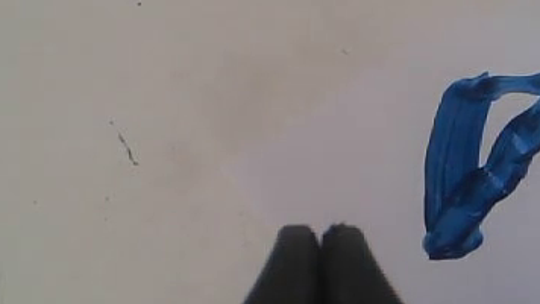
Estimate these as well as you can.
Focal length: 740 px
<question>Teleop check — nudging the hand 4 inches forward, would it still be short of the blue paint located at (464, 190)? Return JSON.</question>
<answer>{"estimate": true}</answer>
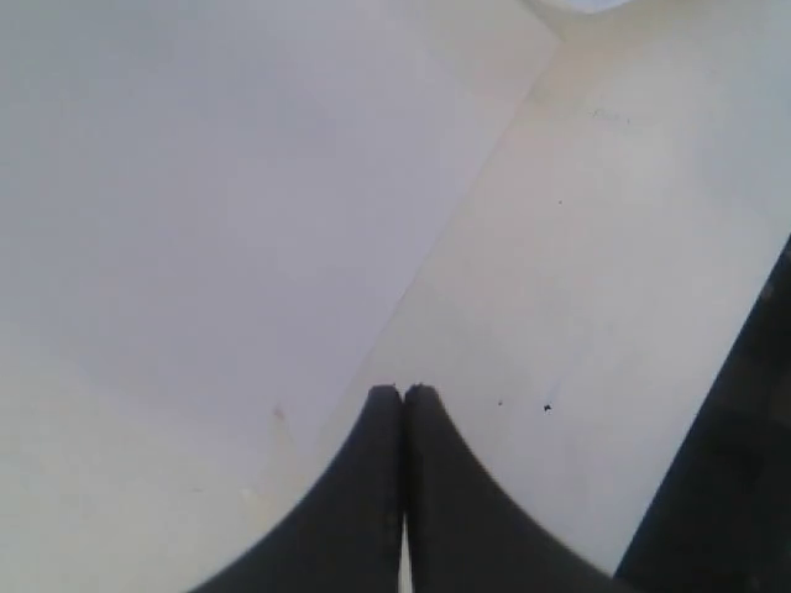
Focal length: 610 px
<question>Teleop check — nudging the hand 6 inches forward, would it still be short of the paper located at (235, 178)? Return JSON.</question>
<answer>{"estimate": false}</answer>
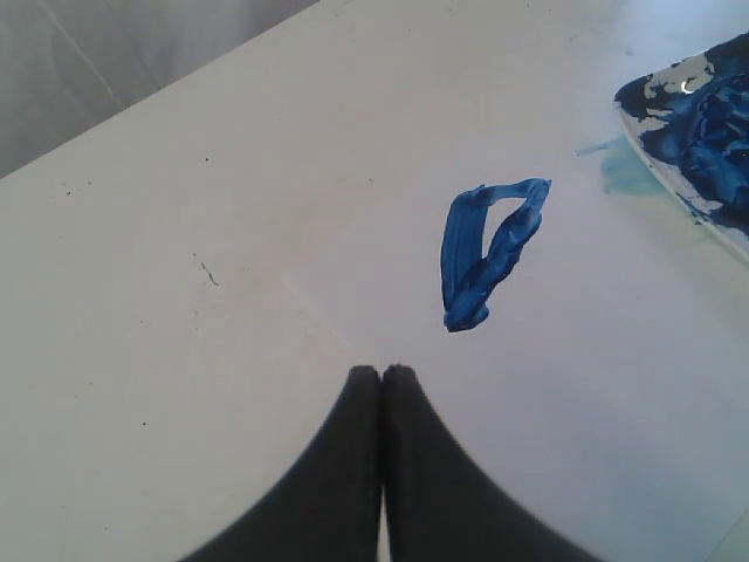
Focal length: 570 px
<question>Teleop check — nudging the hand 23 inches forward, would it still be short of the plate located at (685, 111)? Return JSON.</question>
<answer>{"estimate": false}</answer>
